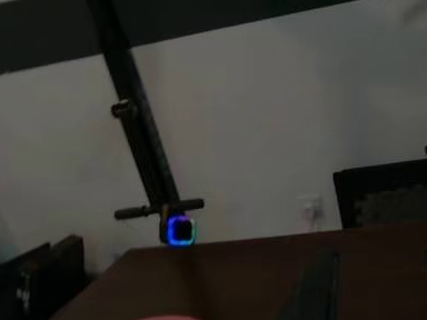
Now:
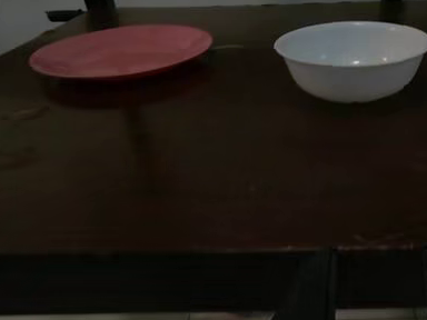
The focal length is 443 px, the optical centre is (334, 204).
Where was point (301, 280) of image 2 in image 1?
on the gripper
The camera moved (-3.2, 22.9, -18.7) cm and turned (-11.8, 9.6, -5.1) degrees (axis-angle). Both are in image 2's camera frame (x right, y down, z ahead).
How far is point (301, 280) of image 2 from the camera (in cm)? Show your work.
Same point in image 1: it moves with the camera, so can't triangulate
Estimated depth: about 9.0 cm
